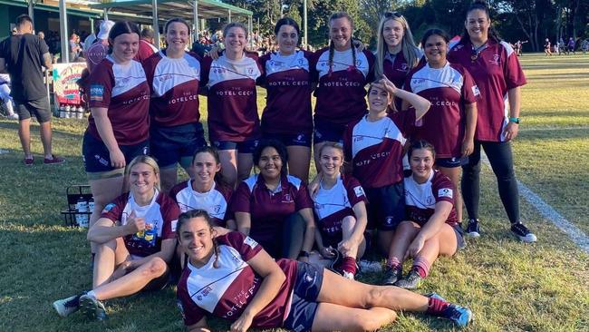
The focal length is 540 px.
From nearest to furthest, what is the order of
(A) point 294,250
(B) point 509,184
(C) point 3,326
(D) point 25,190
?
(C) point 3,326, (A) point 294,250, (B) point 509,184, (D) point 25,190

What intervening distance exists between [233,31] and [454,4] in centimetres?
5930

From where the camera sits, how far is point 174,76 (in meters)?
4.51

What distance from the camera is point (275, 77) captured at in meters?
4.85

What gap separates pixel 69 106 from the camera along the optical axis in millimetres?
11789

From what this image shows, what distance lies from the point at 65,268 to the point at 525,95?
1383 centimetres

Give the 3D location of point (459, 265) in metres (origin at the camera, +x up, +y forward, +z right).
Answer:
(-0.76, 4.18, 1.27)

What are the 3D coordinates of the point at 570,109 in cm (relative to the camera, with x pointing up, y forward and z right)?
(125, 1195, 607)

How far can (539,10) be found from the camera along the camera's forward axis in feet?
188

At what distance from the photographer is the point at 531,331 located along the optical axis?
10.4 ft

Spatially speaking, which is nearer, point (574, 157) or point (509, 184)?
point (509, 184)

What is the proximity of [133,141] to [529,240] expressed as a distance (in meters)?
3.42

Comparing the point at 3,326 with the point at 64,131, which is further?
the point at 64,131

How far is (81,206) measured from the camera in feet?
17.1

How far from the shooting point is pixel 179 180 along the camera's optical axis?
22.7 ft

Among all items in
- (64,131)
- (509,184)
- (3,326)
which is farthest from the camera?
(64,131)

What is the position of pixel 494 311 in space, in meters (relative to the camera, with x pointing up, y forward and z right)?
(-0.91, 3.42, 1.26)

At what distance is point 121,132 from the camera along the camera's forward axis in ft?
14.0

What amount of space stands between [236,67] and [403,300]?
2478 millimetres

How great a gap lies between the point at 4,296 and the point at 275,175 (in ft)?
6.90

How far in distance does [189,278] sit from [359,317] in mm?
1001

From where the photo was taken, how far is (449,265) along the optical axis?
165 inches
